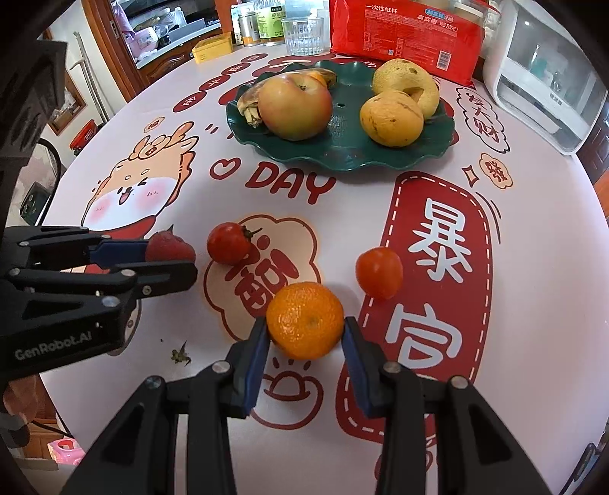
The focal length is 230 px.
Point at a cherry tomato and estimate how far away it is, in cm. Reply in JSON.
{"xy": [379, 272], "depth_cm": 12.2}
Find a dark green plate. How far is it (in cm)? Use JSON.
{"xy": [343, 146], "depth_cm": 18.5}
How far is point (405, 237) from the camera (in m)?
0.153
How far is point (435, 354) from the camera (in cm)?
12.1
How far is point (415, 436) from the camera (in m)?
0.044
